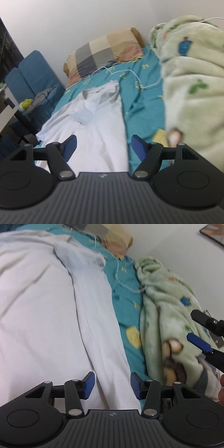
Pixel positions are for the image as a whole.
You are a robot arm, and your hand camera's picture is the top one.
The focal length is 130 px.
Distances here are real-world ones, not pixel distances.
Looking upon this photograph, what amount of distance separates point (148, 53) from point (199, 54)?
26.46 inches

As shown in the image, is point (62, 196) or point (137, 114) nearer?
point (62, 196)

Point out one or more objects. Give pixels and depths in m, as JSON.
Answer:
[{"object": "white shirt", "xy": [97, 120], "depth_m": 0.463}, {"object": "bed", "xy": [138, 106], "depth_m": 0.477}]

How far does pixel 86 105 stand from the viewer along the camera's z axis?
0.57 metres

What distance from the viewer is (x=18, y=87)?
4.311ft

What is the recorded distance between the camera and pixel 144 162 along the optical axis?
71 mm

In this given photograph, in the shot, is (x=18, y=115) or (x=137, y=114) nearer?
(x=137, y=114)

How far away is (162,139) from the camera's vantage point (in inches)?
13.25

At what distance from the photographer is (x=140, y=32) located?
44.09 inches

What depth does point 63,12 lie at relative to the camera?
3.174 ft

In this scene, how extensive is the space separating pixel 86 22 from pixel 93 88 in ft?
2.77

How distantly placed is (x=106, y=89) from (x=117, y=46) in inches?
22.99

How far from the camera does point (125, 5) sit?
0.95 meters

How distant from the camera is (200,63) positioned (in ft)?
0.70

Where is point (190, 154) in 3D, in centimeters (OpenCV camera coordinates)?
(5.7, 3.0, 7.5)

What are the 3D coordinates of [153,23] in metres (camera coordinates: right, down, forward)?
(0.459, -0.927, 1.062)

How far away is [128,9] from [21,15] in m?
1.26

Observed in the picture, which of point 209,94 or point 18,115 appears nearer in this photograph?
point 209,94
